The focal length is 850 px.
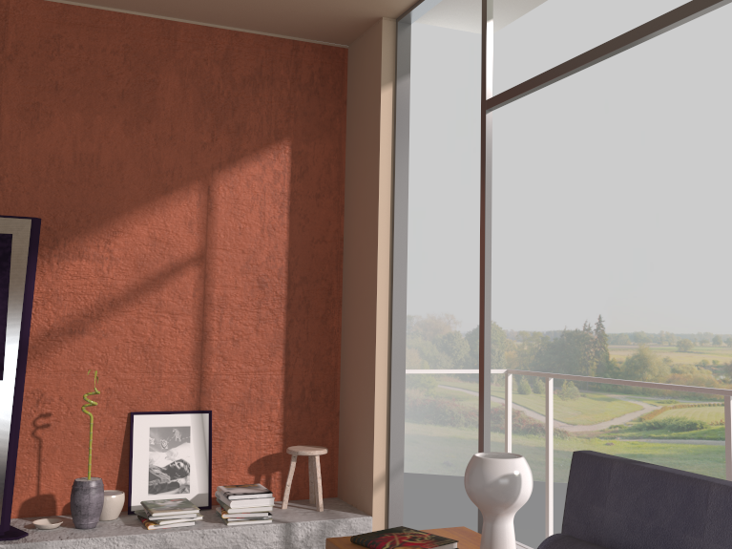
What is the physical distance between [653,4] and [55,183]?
766 inches

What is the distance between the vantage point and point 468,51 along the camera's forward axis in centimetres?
2228

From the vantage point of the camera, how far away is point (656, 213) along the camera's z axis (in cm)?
2054

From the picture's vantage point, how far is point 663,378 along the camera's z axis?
20233 millimetres

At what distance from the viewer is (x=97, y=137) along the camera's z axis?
193 inches

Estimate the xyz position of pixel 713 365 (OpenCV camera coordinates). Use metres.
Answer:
(8.24, 2.15, 19.91)

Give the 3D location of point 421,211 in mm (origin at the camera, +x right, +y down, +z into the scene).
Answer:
(1471, -1673, 22373)

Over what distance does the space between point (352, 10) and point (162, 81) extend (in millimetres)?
1207

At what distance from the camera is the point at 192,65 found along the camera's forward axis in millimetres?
5121

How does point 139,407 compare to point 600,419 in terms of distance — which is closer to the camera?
point 139,407

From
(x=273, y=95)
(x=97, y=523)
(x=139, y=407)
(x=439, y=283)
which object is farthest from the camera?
(x=439, y=283)

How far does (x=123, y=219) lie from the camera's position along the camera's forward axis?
4928mm

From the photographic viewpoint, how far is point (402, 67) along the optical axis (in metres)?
4.97

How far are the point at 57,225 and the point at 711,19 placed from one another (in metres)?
19.6

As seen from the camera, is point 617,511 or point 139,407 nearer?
point 617,511

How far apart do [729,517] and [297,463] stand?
3.56 metres

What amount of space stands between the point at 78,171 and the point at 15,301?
2.97ft

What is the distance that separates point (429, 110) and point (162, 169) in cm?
1811

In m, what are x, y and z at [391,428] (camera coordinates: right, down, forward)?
(0.15, 0.87, 4.82)

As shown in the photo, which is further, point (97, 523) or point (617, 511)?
point (97, 523)

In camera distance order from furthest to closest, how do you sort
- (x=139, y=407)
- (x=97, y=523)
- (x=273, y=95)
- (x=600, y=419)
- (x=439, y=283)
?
1. (x=439, y=283)
2. (x=600, y=419)
3. (x=273, y=95)
4. (x=139, y=407)
5. (x=97, y=523)

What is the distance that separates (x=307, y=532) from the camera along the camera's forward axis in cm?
464

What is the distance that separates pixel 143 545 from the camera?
432 centimetres
